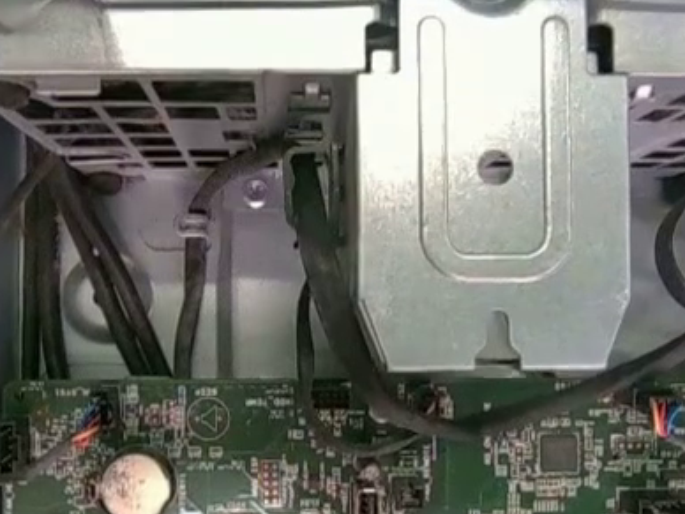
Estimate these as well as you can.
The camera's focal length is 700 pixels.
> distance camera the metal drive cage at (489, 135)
Approx. 12.8 cm
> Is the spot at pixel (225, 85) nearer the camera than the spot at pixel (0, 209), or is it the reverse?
The spot at pixel (225, 85)
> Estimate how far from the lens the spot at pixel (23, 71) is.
Approx. 12.4 cm
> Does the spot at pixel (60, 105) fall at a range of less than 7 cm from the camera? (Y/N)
N
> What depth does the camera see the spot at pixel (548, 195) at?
Approx. 12.8 cm
